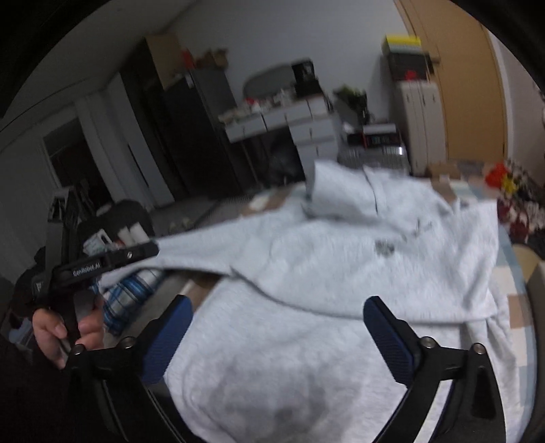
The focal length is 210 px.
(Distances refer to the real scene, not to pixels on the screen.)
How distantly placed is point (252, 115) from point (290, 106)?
357 mm

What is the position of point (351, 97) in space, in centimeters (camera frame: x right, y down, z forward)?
(55.4, -102.6, 128.4)

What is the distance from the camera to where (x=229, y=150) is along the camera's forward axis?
1.80 meters

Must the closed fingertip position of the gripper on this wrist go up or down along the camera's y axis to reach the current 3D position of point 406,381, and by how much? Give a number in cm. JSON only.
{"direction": "down", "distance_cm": 2.3}

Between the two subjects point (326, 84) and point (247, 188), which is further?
point (247, 188)

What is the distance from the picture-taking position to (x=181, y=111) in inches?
65.03

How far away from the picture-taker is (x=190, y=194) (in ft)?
8.05

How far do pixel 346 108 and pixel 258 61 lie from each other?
0.98 meters

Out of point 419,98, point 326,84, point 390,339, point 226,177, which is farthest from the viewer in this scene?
point 226,177

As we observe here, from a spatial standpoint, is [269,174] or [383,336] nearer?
[383,336]

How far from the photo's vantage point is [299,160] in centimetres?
167.6

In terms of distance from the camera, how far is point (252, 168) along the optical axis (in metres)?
1.99

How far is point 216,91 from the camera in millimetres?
1621

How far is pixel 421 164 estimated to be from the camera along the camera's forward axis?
3.745 feet

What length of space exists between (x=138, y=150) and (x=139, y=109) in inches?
23.13

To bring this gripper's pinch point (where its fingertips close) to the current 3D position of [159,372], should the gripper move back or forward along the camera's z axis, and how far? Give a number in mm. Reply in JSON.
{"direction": "back", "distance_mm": 63}

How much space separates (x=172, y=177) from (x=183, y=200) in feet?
1.11

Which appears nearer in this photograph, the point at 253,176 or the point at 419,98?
the point at 419,98

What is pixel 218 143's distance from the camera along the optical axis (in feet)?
5.73

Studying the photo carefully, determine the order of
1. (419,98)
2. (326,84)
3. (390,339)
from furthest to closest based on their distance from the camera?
(326,84) > (419,98) > (390,339)

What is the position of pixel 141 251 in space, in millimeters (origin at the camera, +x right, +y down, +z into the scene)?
(-131, 18, 170)

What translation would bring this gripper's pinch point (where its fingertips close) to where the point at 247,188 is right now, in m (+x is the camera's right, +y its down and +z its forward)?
(-0.303, -0.471, 1.899)

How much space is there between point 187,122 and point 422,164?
6.734 feet

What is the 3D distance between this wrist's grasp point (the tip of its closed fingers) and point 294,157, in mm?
1685

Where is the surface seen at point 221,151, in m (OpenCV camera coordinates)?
(-0.524, -0.748, 1.789)

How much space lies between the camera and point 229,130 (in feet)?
5.40

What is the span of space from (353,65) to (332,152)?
0.86 m
